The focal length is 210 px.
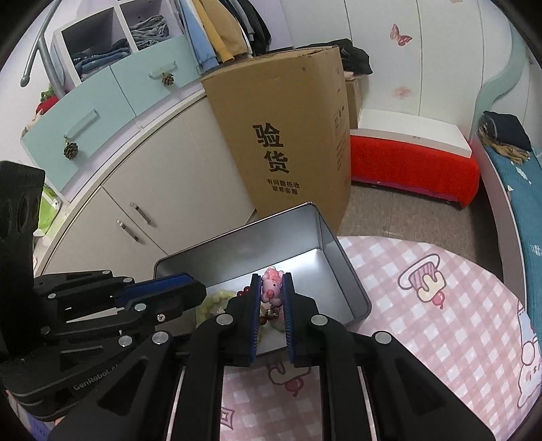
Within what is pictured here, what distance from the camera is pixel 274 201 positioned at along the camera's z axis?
3.321 feet

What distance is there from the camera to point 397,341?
62 mm

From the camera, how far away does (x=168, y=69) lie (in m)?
0.561

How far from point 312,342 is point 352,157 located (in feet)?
3.591

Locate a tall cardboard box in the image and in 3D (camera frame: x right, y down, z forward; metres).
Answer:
(288, 135), at (0.055, -0.312, 0.668)

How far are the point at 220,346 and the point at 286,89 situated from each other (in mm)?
636

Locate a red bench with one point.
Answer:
[413, 166]

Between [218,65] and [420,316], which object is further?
[218,65]

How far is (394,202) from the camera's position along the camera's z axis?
1.039 meters

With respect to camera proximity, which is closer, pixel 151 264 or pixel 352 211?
pixel 151 264

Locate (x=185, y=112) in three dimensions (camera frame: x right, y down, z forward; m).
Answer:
(-0.309, -0.410, 0.620)

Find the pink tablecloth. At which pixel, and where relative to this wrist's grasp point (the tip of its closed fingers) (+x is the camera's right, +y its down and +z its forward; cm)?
[440,305], offset (15.0, 3.3, 0.3)

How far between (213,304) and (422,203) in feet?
4.046

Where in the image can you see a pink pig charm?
(271, 288)

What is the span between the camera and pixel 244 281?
8.04 inches

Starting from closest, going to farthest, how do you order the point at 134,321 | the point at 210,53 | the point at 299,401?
the point at 134,321 < the point at 299,401 < the point at 210,53

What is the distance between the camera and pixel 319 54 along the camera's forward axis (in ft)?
1.416

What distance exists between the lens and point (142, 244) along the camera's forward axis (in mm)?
606

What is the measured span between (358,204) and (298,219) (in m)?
1.057

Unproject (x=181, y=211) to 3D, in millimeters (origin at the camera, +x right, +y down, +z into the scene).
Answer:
(-340, -61, 731)

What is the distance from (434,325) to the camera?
12.5 centimetres
